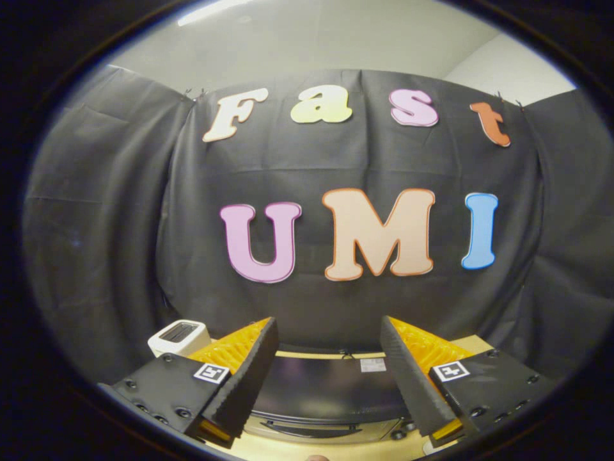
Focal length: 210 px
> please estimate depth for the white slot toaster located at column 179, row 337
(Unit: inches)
18 inches.
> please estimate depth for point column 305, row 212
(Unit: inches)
26 inches.
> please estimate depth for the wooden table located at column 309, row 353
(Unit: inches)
26 inches.
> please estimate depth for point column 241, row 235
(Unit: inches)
28 inches.
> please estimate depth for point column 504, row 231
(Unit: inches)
21 inches.
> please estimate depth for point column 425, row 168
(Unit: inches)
24 inches.
